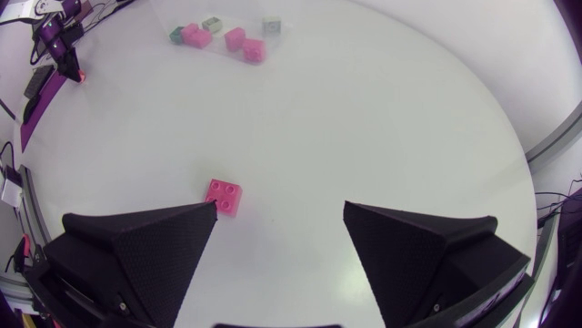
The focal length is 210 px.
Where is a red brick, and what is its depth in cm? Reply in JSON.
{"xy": [224, 198], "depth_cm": 19.7}
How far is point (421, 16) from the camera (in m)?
0.391
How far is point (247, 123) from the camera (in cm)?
25.9
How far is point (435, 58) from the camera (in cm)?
36.7
